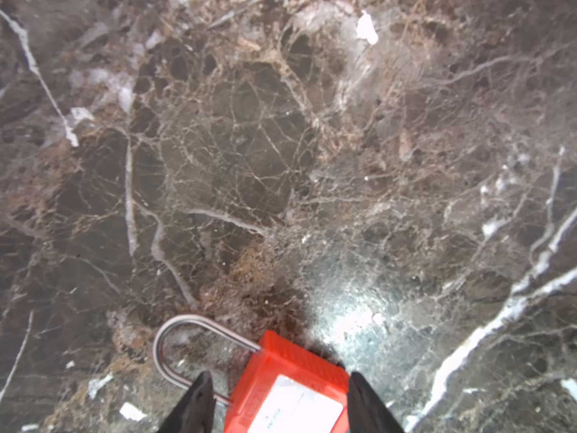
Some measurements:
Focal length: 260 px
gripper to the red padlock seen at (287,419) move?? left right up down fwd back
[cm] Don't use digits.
Right zero centimetres / down two centimetres / forward zero centimetres
